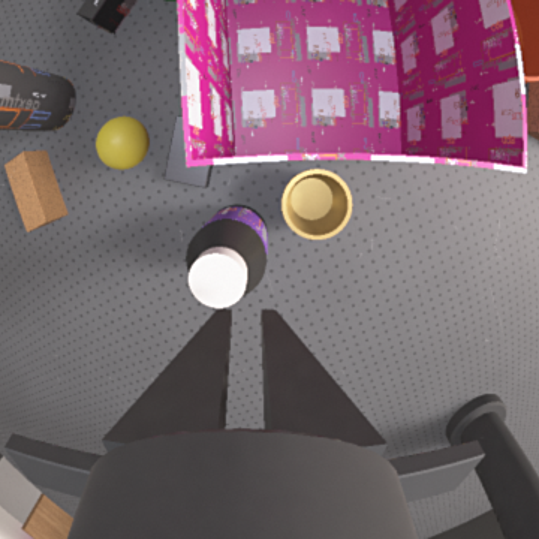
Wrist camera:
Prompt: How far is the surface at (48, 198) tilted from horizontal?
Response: 90 deg.

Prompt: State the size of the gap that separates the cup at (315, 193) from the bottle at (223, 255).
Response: 2 centimeters.

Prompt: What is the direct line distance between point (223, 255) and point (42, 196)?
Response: 19 centimeters.

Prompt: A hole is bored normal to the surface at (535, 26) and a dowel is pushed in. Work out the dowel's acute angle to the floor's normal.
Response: 88 deg.

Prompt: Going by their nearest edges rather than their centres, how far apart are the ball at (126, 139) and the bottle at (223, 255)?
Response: 7 centimeters.

